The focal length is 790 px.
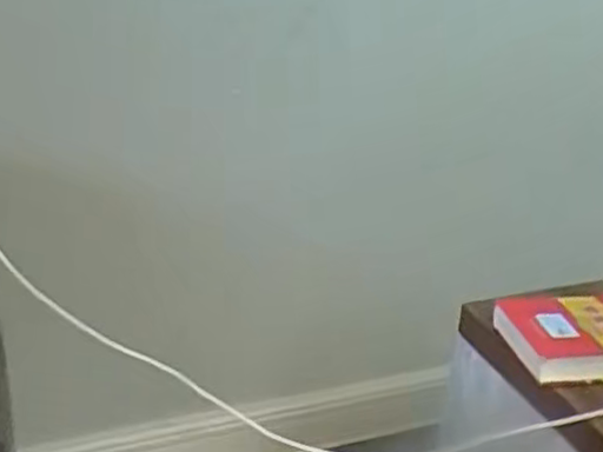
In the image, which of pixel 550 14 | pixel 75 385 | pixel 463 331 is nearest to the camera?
pixel 550 14

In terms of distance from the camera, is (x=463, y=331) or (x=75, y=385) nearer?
(x=463, y=331)

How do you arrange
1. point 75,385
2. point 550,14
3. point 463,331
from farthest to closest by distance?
point 75,385 > point 463,331 > point 550,14

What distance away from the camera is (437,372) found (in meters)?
1.213

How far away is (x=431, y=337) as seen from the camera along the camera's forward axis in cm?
112.4

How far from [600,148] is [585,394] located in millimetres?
282

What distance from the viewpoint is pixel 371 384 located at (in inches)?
47.66

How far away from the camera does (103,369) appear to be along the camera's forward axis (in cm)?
106.9

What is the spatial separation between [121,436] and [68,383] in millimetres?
106

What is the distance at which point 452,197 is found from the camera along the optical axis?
0.811 meters

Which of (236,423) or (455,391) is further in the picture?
(236,423)

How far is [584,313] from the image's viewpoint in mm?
793

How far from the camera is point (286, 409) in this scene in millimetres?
1208

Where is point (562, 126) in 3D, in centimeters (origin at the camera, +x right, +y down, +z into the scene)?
(26.6, -10.1, 79.3)

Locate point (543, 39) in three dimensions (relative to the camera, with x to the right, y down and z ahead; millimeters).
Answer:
(199, -153, 641)

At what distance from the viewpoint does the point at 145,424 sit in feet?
3.637

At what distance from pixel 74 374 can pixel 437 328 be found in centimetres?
50.1

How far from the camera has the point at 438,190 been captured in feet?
2.599

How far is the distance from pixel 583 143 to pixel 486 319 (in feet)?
0.735

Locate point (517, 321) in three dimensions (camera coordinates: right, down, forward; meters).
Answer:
(0.218, 0.097, 0.787)

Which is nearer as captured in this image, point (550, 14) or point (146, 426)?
point (550, 14)

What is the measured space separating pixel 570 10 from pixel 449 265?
0.400 metres

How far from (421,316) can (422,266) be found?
135 mm
